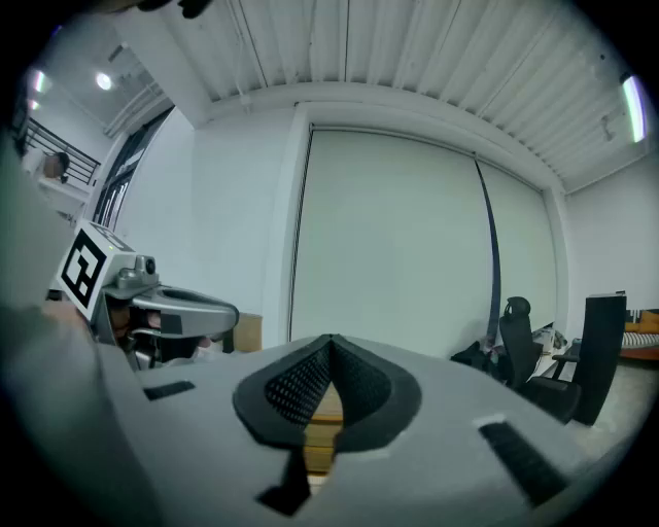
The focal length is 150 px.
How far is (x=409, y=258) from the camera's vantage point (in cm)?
104.1

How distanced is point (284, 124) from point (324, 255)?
3.716 ft

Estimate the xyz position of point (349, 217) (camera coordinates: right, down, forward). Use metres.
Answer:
(0.125, -0.298, 1.072)

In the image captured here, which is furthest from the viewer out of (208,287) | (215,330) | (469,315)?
(469,315)

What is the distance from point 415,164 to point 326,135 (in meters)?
0.841

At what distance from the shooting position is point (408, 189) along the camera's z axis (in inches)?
43.82

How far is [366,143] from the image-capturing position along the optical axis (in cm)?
117.3

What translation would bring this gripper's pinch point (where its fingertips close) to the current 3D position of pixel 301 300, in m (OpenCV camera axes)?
(-0.193, 0.212, 0.868)

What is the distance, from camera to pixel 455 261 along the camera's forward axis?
104.8cm

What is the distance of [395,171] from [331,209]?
66.2cm

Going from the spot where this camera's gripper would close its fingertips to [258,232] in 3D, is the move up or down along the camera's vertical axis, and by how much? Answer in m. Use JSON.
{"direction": "up", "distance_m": 0.218}

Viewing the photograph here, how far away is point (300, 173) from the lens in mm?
1043

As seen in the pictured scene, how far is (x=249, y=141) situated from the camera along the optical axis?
38.03 inches

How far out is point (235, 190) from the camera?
0.910 m

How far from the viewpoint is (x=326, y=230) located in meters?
1.054

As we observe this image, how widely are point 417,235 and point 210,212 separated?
4.947 ft

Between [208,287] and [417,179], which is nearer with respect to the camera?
[208,287]

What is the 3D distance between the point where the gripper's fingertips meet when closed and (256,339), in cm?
85.4

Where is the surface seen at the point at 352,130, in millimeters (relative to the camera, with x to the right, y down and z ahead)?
(191, -1196, 1175)

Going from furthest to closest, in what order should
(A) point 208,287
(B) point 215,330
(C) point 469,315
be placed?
(C) point 469,315
(A) point 208,287
(B) point 215,330

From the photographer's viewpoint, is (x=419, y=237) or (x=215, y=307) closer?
(x=215, y=307)

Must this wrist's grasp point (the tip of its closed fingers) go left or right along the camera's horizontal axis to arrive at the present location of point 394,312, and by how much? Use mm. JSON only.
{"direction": "right", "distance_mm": 440}

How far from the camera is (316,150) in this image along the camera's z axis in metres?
1.158

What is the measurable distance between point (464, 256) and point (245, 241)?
164.9cm

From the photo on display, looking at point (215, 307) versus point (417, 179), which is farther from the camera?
point (417, 179)

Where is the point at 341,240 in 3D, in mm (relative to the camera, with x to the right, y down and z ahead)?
(64, -131, 1046)

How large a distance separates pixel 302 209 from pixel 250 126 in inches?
36.66
